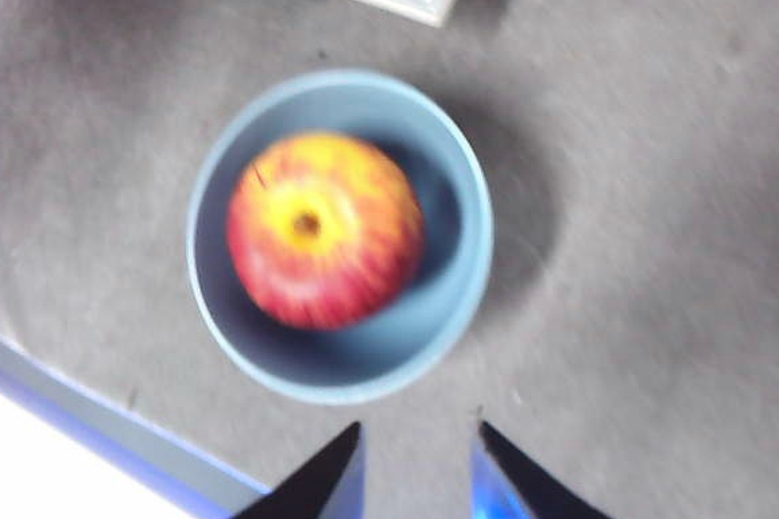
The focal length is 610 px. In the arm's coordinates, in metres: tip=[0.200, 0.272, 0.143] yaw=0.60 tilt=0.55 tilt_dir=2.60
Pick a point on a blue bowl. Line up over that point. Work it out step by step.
Blue bowl: pixel (353, 364)
Going straight down, the gripper lands at: (496, 417)
Error right in the picture ≈ -0.056 m
Error up in the picture ≈ 0.021 m
Picture right, in the arm's axes = (cos(yaw), sin(yaw)) = (cos(0.60), sin(0.60)) = (0.825, 0.565)
Picture up, in the arm's axes = (-sin(yaw), cos(yaw)) = (-0.565, 0.825)
Move = error right · picture right + error up · picture up = -0.056 · (0.825, 0.565) + 0.021 · (-0.565, 0.825) = (-0.058, -0.014) m
Target = tip + move = (0.200, 0.272) + (-0.058, -0.014) = (0.142, 0.258) m
Length of the move = √((-0.058)² + (-0.014)²) = 0.060 m
Already lined up (within 0.02 m)? 0.060 ≥ 0.02, so no
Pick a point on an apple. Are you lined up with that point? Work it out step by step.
Apple: pixel (324, 213)
Going straight down, the gripper lands at: (496, 417)
Error right in the picture ≈ -0.055 m
Error up in the picture ≈ 0.074 m
Picture right, in the arm's axes = (cos(yaw), sin(yaw)) = (cos(0.60), sin(0.60)) = (0.825, 0.565)
Picture up, in the arm's axes = (-sin(yaw), cos(yaw)) = (-0.565, 0.825)
Move = error right · picture right + error up · picture up = -0.055 · (0.825, 0.565) + 0.074 · (-0.565, 0.825) = (-0.087, 0.030) m
Target = tip + move = (0.200, 0.272) + (-0.087, 0.030) = (0.113, 0.302) m
Length of the move = √((-0.087)² + 0.030²) = 0.092 m
Lined up (within 0.02 m)? 0.092 ≥ 0.02, so no
